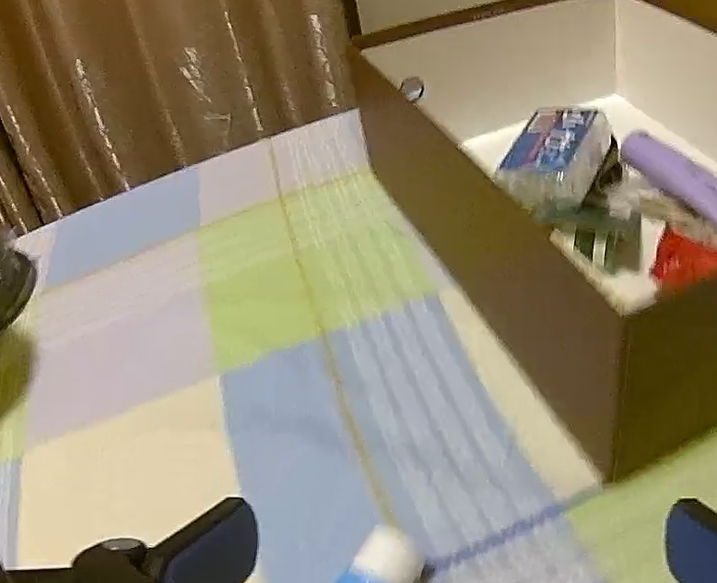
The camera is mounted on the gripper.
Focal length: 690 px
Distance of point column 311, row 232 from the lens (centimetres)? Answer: 51.4
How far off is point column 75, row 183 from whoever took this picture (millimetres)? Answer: 1487
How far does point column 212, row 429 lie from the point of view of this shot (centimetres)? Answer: 38.6
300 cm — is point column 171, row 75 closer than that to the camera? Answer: yes
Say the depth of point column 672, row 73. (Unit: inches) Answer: 19.5
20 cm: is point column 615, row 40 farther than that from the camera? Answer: yes
